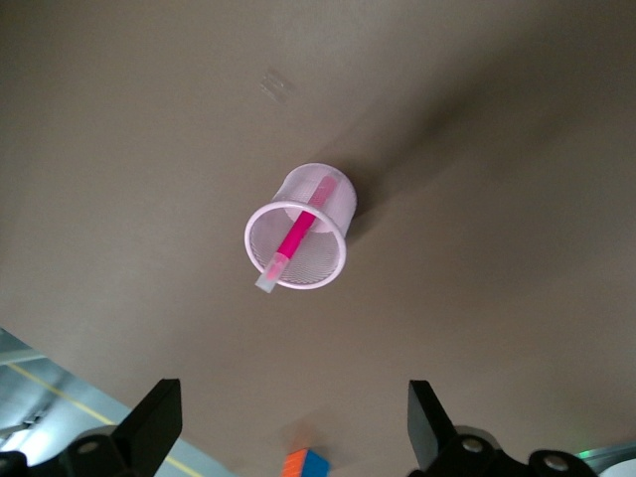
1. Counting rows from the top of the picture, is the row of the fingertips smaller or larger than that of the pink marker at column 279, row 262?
The row number is larger for the fingertips.
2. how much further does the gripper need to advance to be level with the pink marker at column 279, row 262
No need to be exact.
That'd be 19 centimetres.
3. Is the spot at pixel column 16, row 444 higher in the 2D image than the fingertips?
Nope.
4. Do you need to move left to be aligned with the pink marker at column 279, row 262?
Yep.
